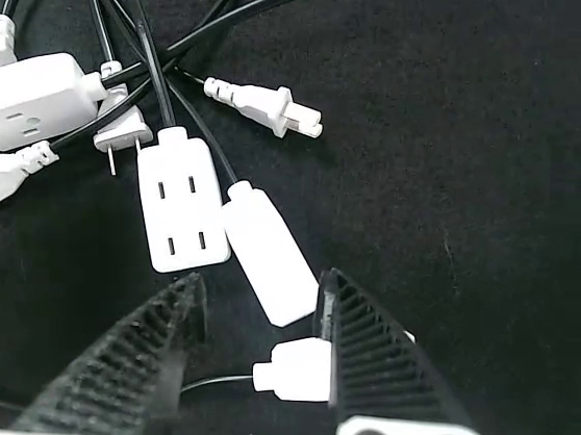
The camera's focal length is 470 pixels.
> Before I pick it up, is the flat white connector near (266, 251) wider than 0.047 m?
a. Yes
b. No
b
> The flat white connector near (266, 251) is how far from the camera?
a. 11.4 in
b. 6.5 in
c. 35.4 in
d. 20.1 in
b
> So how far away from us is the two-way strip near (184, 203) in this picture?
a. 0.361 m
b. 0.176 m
b
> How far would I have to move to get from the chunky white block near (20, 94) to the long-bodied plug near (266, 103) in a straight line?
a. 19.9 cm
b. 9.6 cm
b
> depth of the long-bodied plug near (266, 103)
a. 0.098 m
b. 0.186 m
b
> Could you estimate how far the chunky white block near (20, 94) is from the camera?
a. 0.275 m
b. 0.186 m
b
